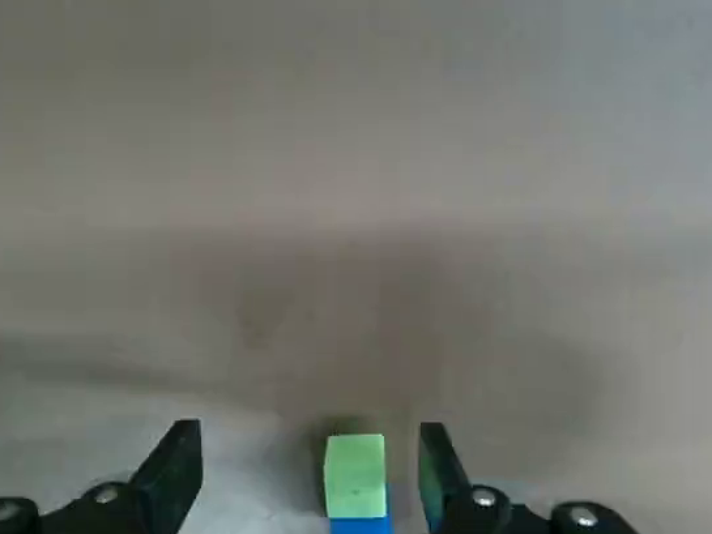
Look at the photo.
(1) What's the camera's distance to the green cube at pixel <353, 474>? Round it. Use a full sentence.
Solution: The green cube at pixel <353, 474> appears at a camera distance of 15 cm.
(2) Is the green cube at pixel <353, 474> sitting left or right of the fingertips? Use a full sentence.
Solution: From the hand's current position, the green cube at pixel <353, 474> is to the right.
